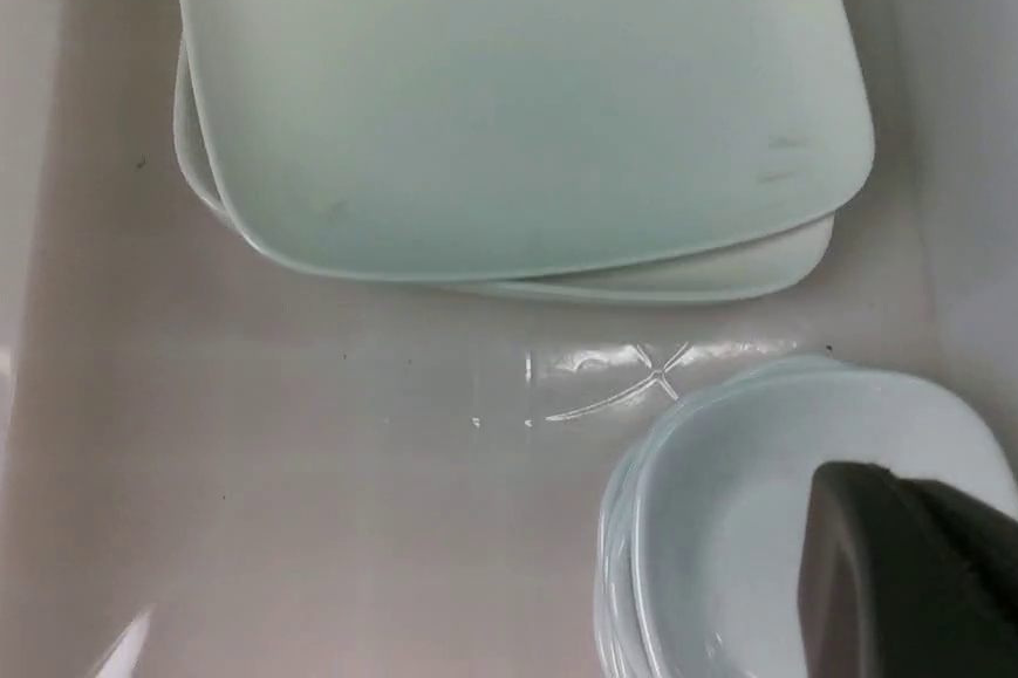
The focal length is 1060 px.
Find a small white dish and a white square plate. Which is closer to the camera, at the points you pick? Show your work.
Small white dish: pixel (732, 536), depth ≈ 33.5 cm
White square plate: pixel (512, 46), depth ≈ 40.0 cm
Compare the depths: 33.5 < 40.0
Closer: small white dish
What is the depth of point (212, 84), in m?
0.36
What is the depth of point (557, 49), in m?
0.40
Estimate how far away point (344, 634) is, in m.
0.35
